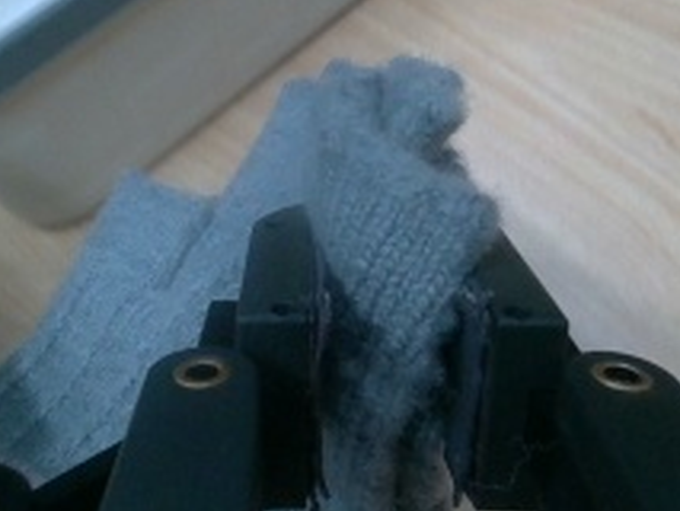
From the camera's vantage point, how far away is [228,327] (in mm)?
88

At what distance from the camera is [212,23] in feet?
0.816

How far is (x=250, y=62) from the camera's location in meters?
0.276

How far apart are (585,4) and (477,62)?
0.053m

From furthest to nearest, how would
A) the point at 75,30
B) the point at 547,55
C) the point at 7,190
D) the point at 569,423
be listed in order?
the point at 547,55 > the point at 7,190 > the point at 75,30 > the point at 569,423

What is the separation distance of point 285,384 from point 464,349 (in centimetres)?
2.3

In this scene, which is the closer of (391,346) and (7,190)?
(391,346)

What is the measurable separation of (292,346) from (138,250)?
3.31 inches

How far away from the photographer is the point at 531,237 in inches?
9.25

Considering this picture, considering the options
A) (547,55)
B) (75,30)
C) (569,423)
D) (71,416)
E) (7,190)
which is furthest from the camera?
(547,55)

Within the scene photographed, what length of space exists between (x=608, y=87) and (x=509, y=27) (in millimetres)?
49

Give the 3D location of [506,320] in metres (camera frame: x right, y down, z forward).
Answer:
(0.018, 0.007, 0.076)

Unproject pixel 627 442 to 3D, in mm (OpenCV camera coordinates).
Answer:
(25, 17, 63)

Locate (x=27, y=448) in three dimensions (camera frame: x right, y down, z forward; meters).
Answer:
(-0.060, 0.037, 0.131)

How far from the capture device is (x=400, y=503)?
0.311 ft

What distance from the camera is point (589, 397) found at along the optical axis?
70mm

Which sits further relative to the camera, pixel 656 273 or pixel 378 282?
pixel 656 273

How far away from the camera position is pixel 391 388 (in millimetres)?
88

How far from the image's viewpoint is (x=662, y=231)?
0.753 feet

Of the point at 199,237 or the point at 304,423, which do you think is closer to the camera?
the point at 304,423

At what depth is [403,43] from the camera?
0.291 meters

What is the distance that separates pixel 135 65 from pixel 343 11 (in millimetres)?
106

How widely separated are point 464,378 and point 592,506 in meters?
0.021
